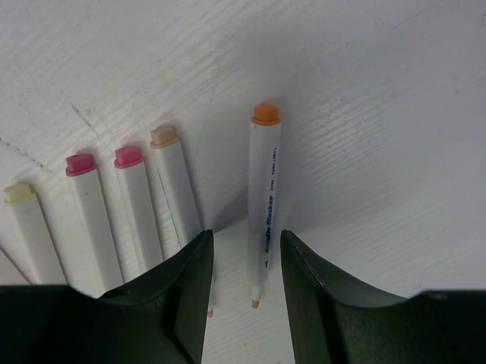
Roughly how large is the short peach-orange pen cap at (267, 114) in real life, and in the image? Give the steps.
Real size: about 1.0 cm
Endpoints: (254, 114), (278, 114)
Apparent size = 278 - 254 = 24 px
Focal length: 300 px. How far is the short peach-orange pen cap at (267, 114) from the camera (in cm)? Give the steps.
Distance from the camera = focal length * real size / apparent size = 300 * 1.0 / 24 = 12.5 cm
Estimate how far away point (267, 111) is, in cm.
12.6
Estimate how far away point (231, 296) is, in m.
0.18
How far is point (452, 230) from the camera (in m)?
0.15
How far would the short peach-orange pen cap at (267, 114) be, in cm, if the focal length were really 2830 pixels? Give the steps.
Distance from the camera = focal length * real size / apparent size = 2830 * 1.0 / 24 = 117.9 cm
